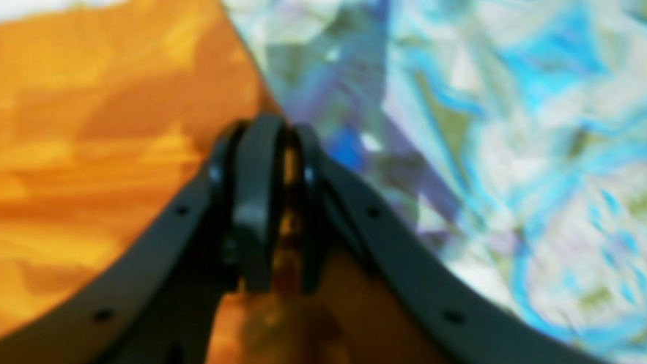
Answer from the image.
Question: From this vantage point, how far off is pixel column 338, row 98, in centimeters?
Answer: 13.0 centimeters

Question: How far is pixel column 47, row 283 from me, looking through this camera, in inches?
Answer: 5.2 inches

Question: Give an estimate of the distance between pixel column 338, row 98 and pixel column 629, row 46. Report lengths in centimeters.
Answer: 10.1 centimeters

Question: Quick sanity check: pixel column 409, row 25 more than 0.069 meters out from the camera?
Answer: yep

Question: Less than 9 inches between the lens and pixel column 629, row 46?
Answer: yep

